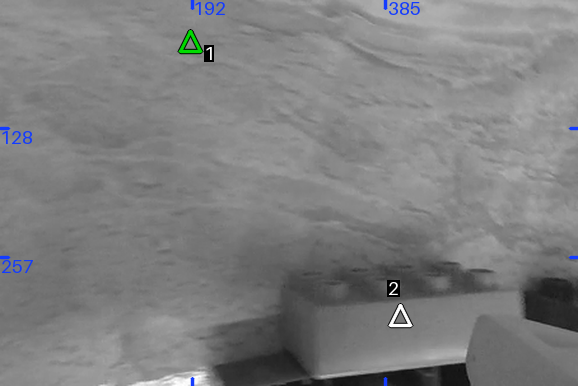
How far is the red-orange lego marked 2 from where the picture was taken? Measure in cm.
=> 13.7
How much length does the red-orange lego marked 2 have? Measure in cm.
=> 7.1
